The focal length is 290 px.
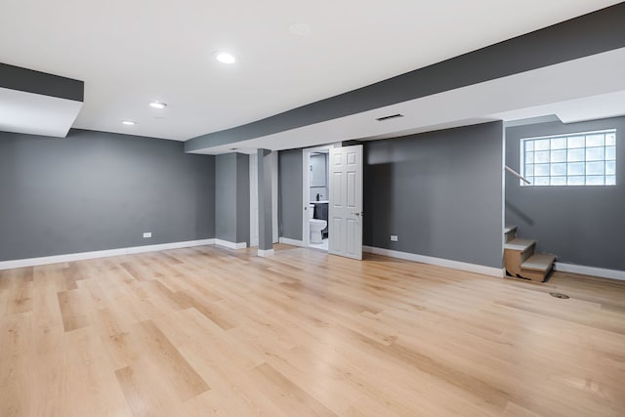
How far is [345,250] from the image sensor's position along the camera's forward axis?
573 centimetres

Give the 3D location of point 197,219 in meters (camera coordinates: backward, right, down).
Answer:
(-6.92, -2.73, 0.26)

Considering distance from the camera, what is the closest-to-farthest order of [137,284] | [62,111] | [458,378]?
1. [458,378]
2. [62,111]
3. [137,284]

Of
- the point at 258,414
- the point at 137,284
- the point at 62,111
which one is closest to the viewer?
the point at 258,414

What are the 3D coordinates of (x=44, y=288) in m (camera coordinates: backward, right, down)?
(-3.81, -3.51, 1.05)

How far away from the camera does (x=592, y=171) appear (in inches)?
181

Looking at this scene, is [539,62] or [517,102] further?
[517,102]

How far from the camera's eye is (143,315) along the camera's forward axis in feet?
9.84

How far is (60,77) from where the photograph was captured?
9.45 feet

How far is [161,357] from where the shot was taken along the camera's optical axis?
223cm

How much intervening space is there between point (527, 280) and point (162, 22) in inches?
205

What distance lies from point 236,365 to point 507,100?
3353 mm

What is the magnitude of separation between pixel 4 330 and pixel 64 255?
10.1 feet

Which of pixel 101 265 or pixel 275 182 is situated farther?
pixel 275 182

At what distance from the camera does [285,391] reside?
1.86m

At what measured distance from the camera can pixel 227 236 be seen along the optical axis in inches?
269

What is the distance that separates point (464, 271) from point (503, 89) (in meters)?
3.07

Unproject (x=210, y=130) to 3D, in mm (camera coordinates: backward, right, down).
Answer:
(-5438, -1910, -1462)

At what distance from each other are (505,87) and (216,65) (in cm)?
253

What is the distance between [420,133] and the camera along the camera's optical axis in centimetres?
536

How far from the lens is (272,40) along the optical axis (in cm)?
221

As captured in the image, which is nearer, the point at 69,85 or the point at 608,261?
the point at 69,85

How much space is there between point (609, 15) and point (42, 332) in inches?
197
